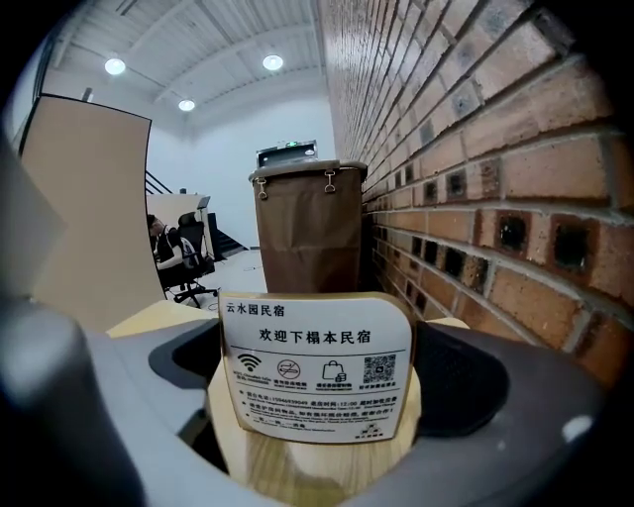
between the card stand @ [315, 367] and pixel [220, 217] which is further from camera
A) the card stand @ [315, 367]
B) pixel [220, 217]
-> B) pixel [220, 217]
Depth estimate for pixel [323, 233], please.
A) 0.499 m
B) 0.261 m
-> A) 0.499 m
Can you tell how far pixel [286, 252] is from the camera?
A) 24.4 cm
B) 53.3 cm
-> B) 53.3 cm
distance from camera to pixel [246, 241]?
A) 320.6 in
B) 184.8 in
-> B) 184.8 in
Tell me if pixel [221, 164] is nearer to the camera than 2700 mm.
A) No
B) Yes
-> A) No
